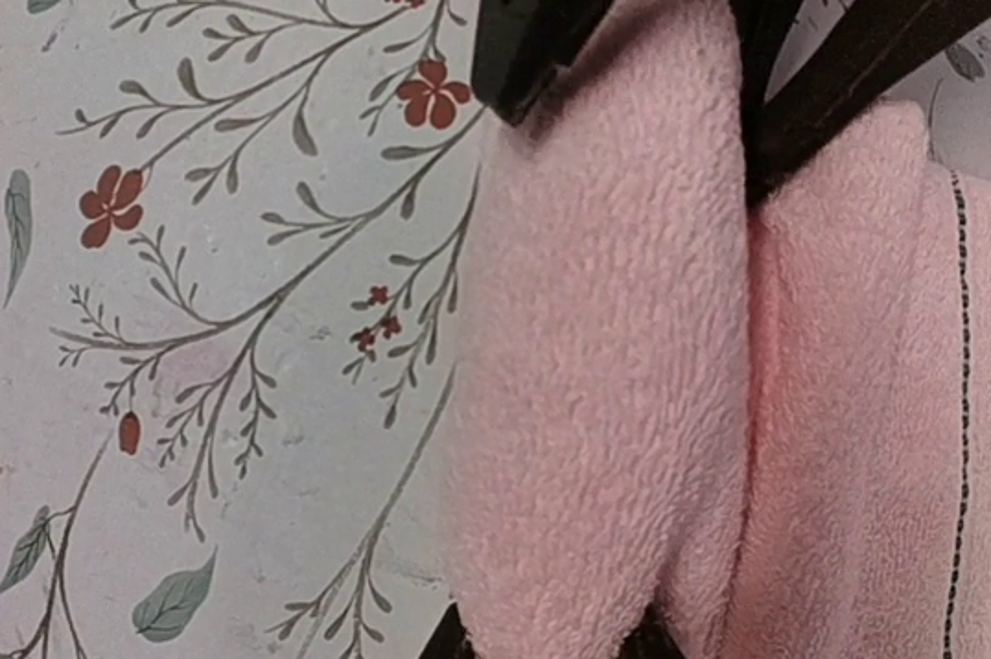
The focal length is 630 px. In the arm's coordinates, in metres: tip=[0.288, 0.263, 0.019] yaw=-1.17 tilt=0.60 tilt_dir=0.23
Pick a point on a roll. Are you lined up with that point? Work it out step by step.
Roll: pixel (594, 420)
Where the gripper would land if lowered straight down: (549, 625)
Gap right in the image ≈ 0.003 m
Gap up in the image ≈ 0.036 m
Image right, in the arm's axes = (cos(yaw), sin(yaw)) = (cos(-1.17), sin(-1.17)) = (0.390, -0.921)
Image up, in the arm's axes = (-sin(yaw), cos(yaw)) = (0.921, 0.390)
Move = gap right × image right + gap up × image up = 0.003 × (0.390, -0.921) + 0.036 × (0.921, 0.390) = (0.034, 0.011) m
Target = tip + move = (0.288, 0.263) + (0.034, 0.011) = (0.322, 0.274) m
Length of the move = √(0.034² + 0.011²) = 0.036 m
Lined up (within 0.02 m)? 0.036 ≥ 0.02, so no
